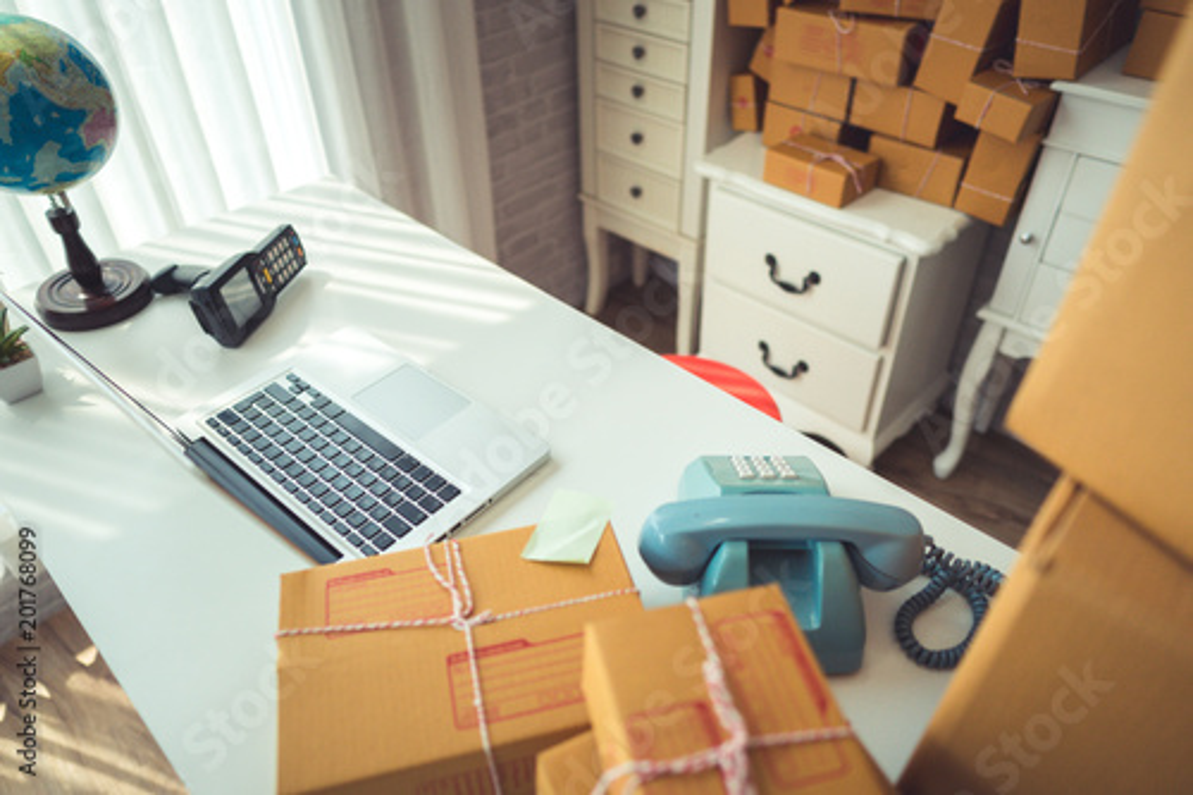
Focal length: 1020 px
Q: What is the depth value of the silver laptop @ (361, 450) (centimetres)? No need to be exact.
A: 82cm
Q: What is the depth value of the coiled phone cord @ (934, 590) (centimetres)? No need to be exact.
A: 71cm
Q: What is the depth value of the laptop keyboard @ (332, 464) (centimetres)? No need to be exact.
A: 81cm
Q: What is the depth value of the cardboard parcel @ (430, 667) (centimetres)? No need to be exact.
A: 63cm
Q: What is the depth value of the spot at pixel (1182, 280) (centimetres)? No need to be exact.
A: 39cm
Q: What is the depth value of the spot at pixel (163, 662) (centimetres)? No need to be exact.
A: 70cm
